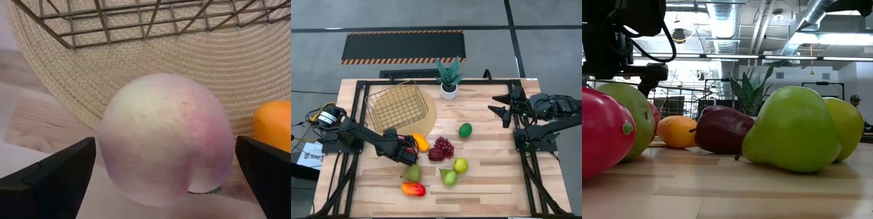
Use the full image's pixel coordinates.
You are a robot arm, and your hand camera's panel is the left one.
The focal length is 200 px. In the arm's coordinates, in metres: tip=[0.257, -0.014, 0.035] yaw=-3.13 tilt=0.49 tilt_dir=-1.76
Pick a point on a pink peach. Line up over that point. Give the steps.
Pink peach: at (165, 140)
Going straight down, the gripper lands at: (166, 145)
Error right in the image: about -0.003 m
Error up in the image: about 0.004 m
Image right, in the arm's axes = (cos(yaw), sin(yaw)) = (cos(-3.13), sin(-3.13)) = (-1.000, -0.012)
Image up, in the arm's axes = (-sin(yaw), cos(yaw)) = (0.012, -1.000)
Move = error right * image right + error up * image up = -0.003 * (-1.000, -0.012) + 0.004 * (0.012, -1.000) = (0.003, -0.004) m
New position = tip + move = (0.257, -0.014) + (0.003, -0.004) = (0.260, -0.018) m
Length of the move = sqrt(0.003^2 + (-0.004)^2) = 0.005 m
Lined up before moving (within 0.02 m)? 0.005 < 0.02, so yes
